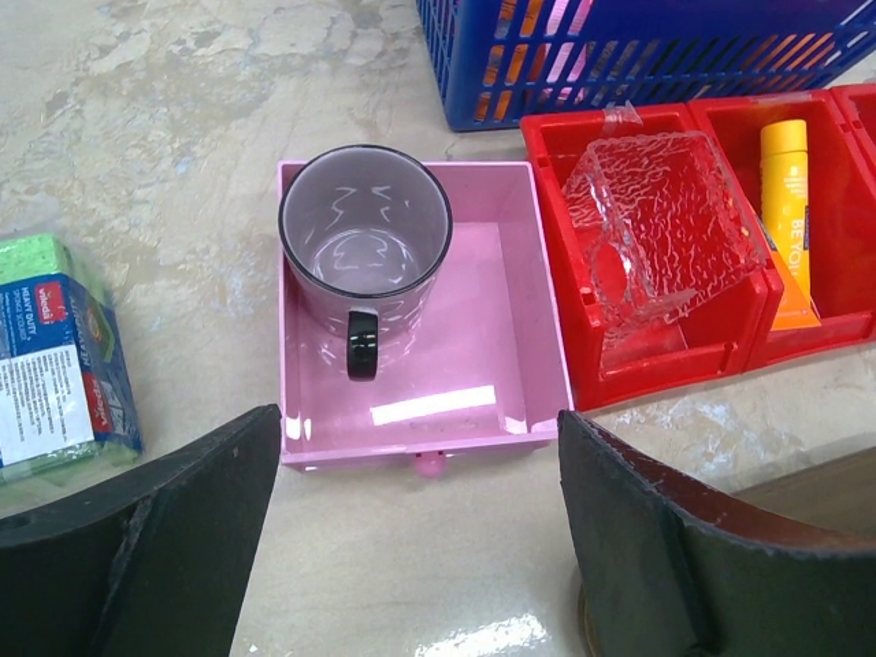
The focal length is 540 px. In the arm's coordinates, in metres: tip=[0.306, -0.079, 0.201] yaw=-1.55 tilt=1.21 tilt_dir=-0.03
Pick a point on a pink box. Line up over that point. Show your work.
Pink box: pixel (412, 396)
Spot straight below the gripper: (390, 482)
Gap right in the image ≈ 0.012 m
Gap up in the image ≈ 0.052 m
Image right, in the arm's axes = (cos(yaw), sin(yaw)) = (cos(-1.55), sin(-1.55)) = (0.021, -1.000)
Image up, in the arm's axes = (-sin(yaw), cos(yaw)) = (1.000, 0.021)
Move = gap right * image right + gap up * image up = 0.012 * (0.021, -1.000) + 0.052 * (1.000, 0.021) = (0.052, -0.011) m
Target = tip + move = (0.306, -0.079) + (0.052, -0.011) = (0.358, -0.090) m
Distance to move = sqrt(0.052^2 + (-0.011)^2) = 0.053 m
Lined up already (within 0.02 m)? 0.053 >= 0.02, so no
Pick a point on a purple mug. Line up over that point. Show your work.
Purple mug: pixel (363, 247)
Spot straight below the gripper: (390, 482)
Gap right in the image ≈ -0.023 m
Gap up in the image ≈ 0.145 m
Image right, in the arm's axes = (cos(yaw), sin(yaw)) = (cos(-1.55), sin(-1.55)) = (0.021, -1.000)
Image up, in the arm's axes = (-sin(yaw), cos(yaw)) = (1.000, 0.021)
Move = gap right * image right + gap up * image up = -0.023 * (0.021, -1.000) + 0.145 * (1.000, 0.021) = (0.145, 0.026) m
Target = tip + move = (0.306, -0.079) + (0.145, 0.026) = (0.451, -0.053) m
Distance to move = sqrt(0.145^2 + 0.026^2) = 0.147 m
Lined up already (within 0.02 m)? 0.147 >= 0.02, so no
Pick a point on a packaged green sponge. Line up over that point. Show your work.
Packaged green sponge: pixel (55, 351)
Spot straight below the gripper: (390, 482)
Gap right in the image ≈ -0.166 m
Gap up in the image ≈ 0.051 m
Image right, in the arm's axes = (cos(yaw), sin(yaw)) = (cos(-1.55), sin(-1.55)) = (0.021, -1.000)
Image up, in the arm's axes = (-sin(yaw), cos(yaw)) = (1.000, 0.021)
Move = gap right * image right + gap up * image up = -0.166 * (0.021, -1.000) + 0.051 * (1.000, 0.021) = (0.048, 0.167) m
Target = tip + move = (0.306, -0.079) + (0.048, 0.167) = (0.354, 0.088) m
Distance to move = sqrt(0.048^2 + 0.167^2) = 0.174 m
Lined up already (within 0.02 m)? 0.174 >= 0.02, so no
